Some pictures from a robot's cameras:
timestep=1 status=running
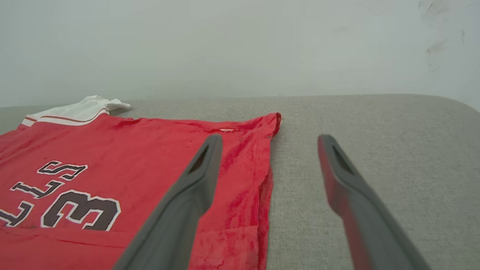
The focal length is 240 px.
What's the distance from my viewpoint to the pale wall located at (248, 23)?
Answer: 0.52 m
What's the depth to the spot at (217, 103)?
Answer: 0.43 m
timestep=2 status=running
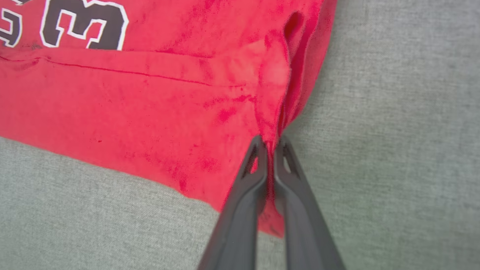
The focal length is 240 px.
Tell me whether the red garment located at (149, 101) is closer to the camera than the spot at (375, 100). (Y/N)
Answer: N
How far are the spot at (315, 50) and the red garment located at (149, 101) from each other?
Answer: 0.10 m
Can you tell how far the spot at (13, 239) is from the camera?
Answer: 0.20 m
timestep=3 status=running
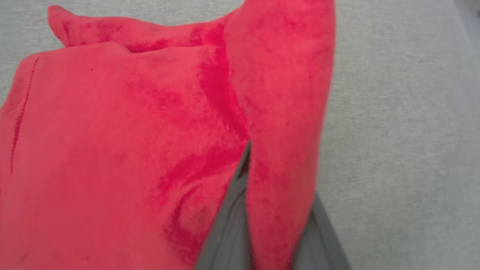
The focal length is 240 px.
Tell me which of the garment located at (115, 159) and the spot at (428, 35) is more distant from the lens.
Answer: the spot at (428, 35)
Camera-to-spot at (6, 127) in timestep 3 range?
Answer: 0.15 m
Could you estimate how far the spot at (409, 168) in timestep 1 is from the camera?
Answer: 0.25 m
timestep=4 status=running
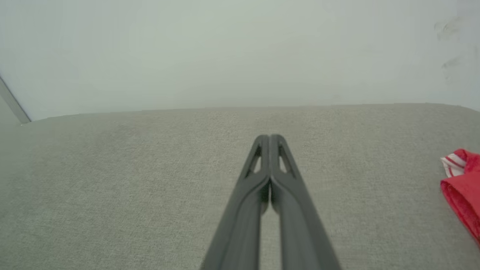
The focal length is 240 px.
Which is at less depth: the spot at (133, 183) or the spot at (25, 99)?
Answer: the spot at (133, 183)
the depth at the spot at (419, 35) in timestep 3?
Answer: 0.18 m
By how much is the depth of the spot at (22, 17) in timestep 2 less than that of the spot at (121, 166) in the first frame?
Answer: 0.11 m
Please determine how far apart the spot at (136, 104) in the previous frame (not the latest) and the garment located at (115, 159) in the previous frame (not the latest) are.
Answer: 0.03 m
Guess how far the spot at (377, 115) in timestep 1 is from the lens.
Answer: 0.33 m
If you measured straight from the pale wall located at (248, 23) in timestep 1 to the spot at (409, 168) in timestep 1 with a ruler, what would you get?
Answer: 0.43 m
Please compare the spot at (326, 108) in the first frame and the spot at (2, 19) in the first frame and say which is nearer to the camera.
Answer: the spot at (326, 108) in the first frame
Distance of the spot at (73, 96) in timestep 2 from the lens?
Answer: 0.17 m
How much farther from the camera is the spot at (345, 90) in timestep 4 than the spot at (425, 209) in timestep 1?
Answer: 0.43 m
